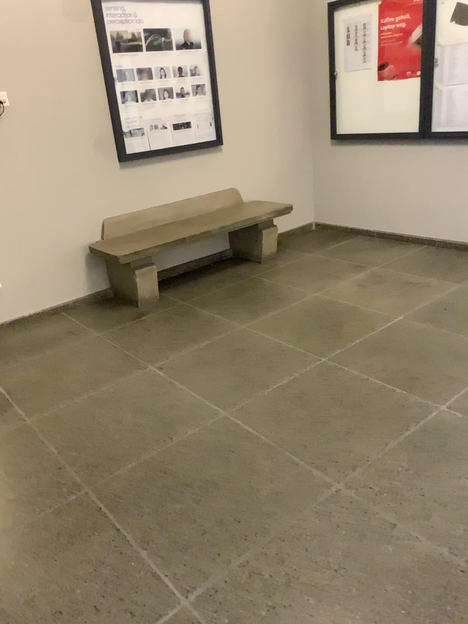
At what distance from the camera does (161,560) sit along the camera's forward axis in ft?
5.42

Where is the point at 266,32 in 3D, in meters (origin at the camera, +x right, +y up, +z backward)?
(0.28, 2.37, -4.49)

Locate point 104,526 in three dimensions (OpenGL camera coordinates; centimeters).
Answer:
(-45, -78, -182)

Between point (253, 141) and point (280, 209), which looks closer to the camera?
point (280, 209)

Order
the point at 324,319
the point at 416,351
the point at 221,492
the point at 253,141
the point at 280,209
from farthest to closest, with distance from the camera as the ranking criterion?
the point at 253,141 → the point at 280,209 → the point at 324,319 → the point at 416,351 → the point at 221,492

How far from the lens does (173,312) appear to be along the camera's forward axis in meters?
3.63

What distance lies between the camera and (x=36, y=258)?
3682mm

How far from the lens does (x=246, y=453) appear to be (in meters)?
2.11

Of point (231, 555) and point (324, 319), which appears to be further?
point (324, 319)

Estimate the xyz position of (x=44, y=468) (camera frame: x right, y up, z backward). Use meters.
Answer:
(-0.79, -0.68, -2.15)

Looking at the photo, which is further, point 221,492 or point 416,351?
point 416,351

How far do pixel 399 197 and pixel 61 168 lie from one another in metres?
2.81

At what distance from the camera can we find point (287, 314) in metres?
3.38

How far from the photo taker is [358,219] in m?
4.95

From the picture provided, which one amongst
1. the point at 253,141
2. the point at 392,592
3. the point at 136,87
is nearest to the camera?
the point at 392,592

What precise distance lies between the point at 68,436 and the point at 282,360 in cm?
116

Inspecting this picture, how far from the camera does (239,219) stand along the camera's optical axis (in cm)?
416

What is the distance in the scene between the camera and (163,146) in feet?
13.4

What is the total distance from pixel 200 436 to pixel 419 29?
352 cm

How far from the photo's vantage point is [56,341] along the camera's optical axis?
11.0 feet

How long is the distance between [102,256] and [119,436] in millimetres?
1857

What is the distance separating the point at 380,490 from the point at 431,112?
10.7 feet

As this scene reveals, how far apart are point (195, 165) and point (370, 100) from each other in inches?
63.5
